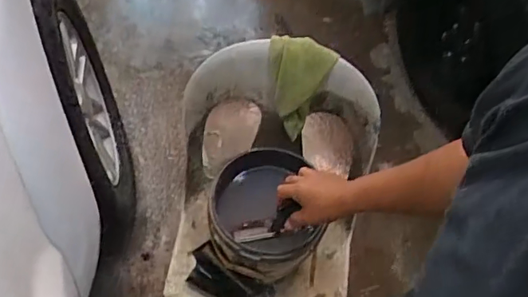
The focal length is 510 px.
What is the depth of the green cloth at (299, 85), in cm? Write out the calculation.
Endpoints: (294, 36), (294, 141)
Real span ≈ 20.2 cm
Span in pixels = 141 − 36 = 105 px
Distance from the camera = focal length × real span ÷ span in pixels = 510 × 20.2 ÷ 105 = 98.1 cm
